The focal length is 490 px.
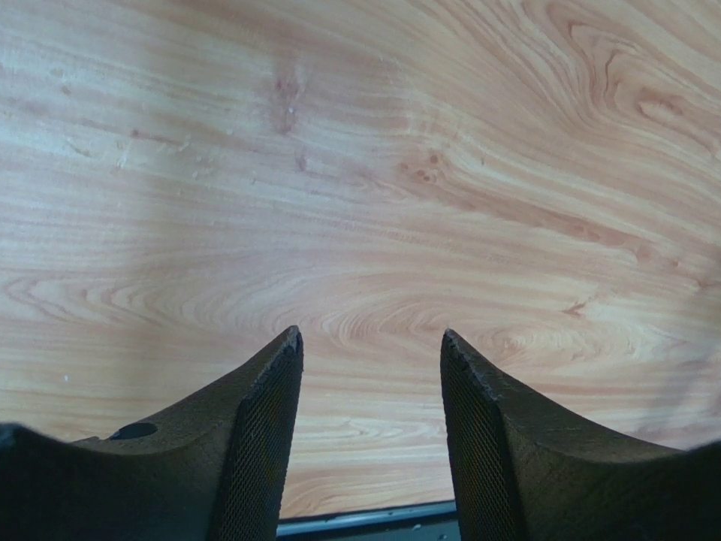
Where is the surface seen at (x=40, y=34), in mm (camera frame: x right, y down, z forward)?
(-123, -91, 189)

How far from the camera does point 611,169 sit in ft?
1.108

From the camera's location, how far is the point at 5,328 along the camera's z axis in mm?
230

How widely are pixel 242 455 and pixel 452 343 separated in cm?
7.0

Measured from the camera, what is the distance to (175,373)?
0.902ft

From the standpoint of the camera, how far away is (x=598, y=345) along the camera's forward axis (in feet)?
1.392

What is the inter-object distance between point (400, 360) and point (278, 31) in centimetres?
21.7

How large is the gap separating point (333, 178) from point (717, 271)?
1.321 ft

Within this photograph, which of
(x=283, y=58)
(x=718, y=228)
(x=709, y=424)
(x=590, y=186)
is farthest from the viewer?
(x=709, y=424)

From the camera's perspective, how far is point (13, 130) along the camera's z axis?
0.199 metres

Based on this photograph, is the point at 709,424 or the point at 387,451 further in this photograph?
the point at 709,424

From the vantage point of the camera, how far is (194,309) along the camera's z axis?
26.3cm

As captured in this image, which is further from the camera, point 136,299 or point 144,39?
point 136,299

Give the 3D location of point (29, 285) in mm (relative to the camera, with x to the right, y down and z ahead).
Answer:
(-152, 7, 226)

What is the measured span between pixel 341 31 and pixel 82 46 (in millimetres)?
110

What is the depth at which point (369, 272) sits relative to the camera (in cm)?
29.6

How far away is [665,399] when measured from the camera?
52.0 cm

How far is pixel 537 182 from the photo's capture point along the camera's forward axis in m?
0.317

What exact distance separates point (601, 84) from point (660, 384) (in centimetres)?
35.0

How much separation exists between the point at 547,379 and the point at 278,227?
284mm

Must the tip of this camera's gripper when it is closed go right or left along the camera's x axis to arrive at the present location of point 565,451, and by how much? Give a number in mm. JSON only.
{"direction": "right", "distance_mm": 24}

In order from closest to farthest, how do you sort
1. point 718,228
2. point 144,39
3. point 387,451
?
1. point 144,39
2. point 387,451
3. point 718,228

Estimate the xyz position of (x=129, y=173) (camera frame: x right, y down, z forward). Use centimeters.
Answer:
(-10.4, -4.3, 22.2)

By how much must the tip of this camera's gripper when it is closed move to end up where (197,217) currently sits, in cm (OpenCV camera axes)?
(-8.3, -4.7, 9.4)

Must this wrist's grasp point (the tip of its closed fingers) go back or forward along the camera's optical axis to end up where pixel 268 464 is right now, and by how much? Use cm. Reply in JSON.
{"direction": "back", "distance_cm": 4.7}

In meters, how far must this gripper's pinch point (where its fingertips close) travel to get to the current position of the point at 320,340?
0.160

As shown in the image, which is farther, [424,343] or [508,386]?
[424,343]
